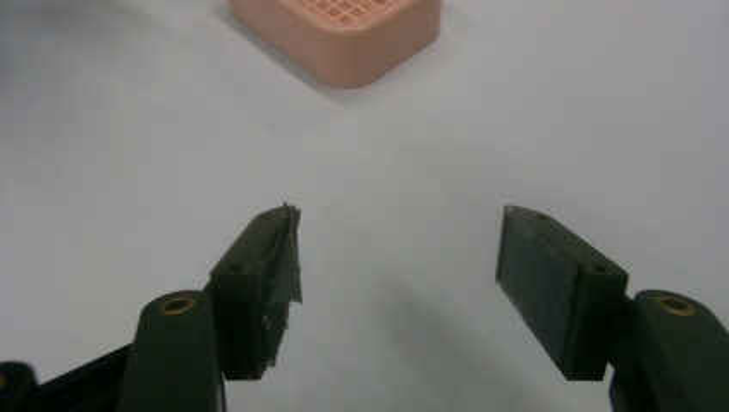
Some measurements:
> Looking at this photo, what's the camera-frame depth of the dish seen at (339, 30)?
about 17.9cm
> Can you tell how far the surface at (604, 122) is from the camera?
about 19.4cm
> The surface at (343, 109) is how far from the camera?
about 19.8cm
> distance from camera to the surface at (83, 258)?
about 15.8cm
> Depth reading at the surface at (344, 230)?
about 16.4cm
